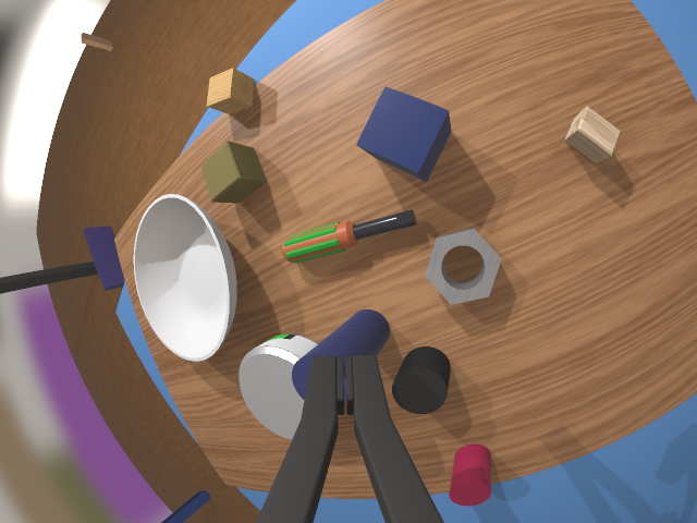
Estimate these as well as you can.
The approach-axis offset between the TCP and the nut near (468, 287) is 6.4 centimetres.
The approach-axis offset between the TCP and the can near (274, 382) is 6.1 centimetres.
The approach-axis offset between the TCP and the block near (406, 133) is 9.0 centimetres.
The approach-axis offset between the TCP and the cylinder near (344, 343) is 4.0 centimetres.
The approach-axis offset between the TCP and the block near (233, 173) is 13.2 centimetres.
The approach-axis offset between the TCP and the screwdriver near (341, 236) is 10.0 centimetres.
